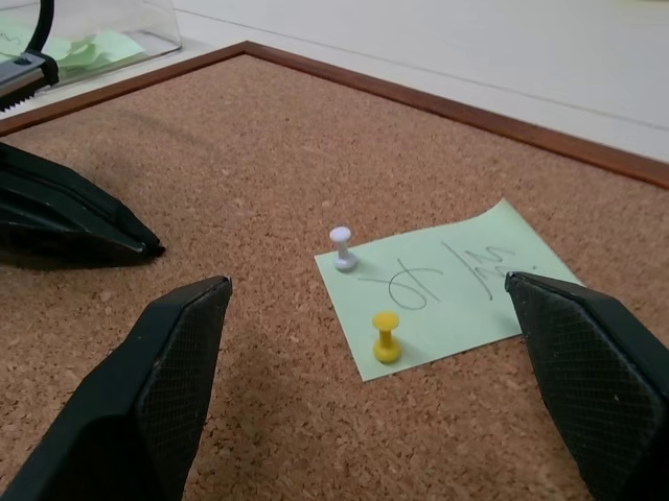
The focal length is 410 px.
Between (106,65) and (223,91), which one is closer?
(223,91)

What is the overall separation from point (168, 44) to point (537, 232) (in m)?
0.346

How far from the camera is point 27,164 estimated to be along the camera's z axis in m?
0.133

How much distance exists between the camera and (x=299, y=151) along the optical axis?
0.194 metres

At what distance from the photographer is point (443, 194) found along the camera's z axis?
6.47 inches

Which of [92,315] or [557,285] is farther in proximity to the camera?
[92,315]

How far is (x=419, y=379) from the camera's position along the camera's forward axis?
10.6 cm

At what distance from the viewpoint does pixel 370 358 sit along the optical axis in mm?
110

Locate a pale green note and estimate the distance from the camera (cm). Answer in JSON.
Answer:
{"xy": [452, 285], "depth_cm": 12.8}

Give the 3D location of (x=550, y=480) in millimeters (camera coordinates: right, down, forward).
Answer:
(47, 49, 86)

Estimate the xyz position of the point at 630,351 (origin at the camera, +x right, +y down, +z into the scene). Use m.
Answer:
(0.047, 0.016, 0.063)

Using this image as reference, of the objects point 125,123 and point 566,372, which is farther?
point 125,123

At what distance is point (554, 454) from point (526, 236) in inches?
2.97

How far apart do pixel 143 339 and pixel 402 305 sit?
77mm

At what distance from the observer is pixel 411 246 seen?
142mm

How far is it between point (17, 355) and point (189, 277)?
0.052m

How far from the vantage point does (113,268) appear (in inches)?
5.53

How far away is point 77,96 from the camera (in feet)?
0.822
